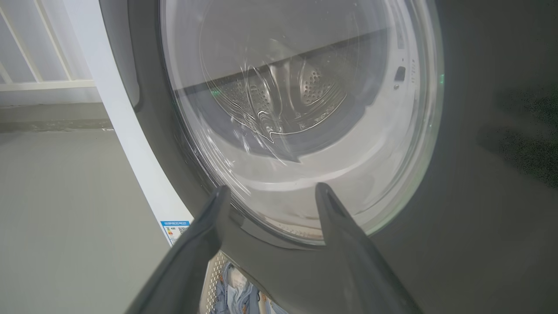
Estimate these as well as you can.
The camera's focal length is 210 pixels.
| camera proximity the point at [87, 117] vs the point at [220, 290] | The point at [220, 290]. |
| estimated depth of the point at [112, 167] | 858 millimeters. |
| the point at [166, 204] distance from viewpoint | 470 millimeters. |
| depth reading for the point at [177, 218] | 495 millimeters. |
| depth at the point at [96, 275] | 509 millimeters. |
